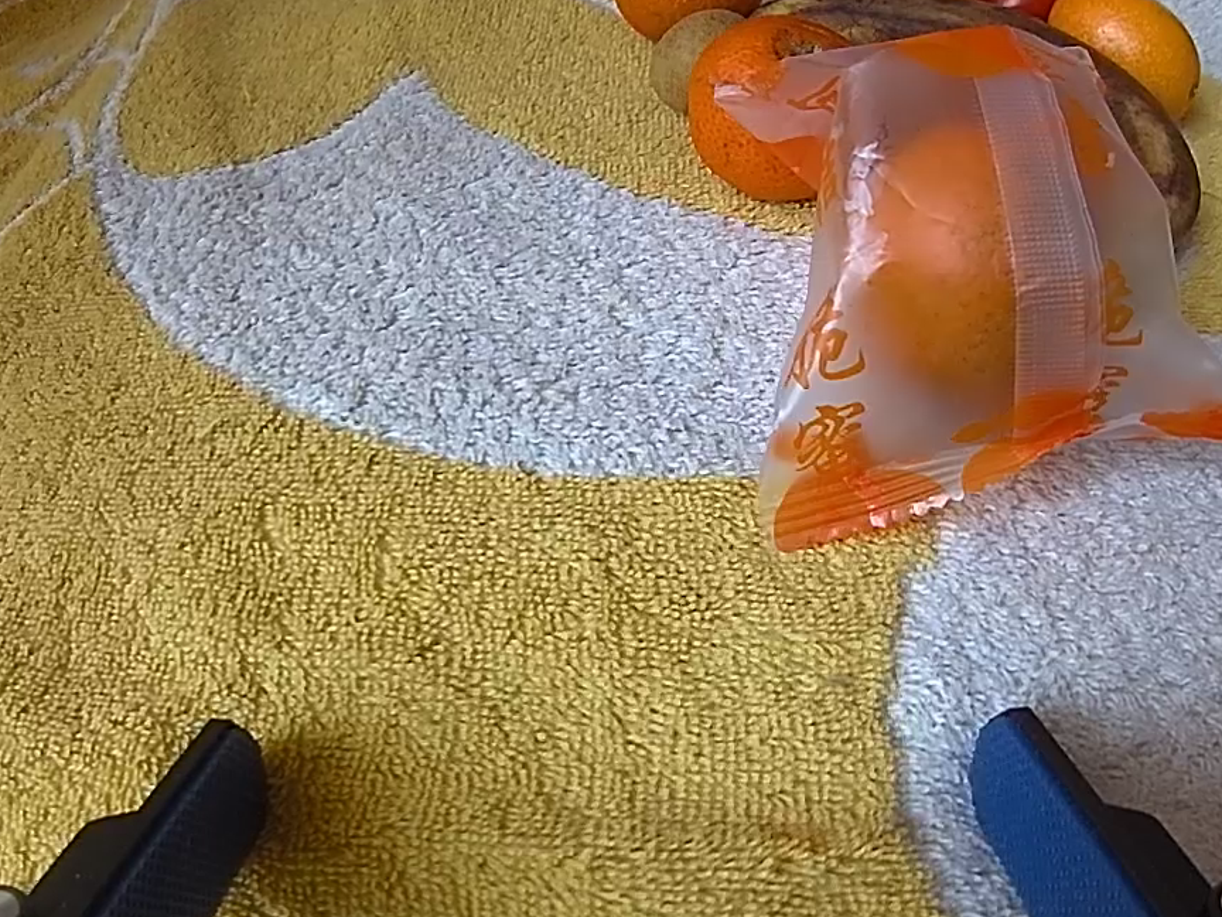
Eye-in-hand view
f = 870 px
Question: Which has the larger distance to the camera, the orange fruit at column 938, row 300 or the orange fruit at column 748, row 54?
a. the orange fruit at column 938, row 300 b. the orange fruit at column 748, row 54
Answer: b

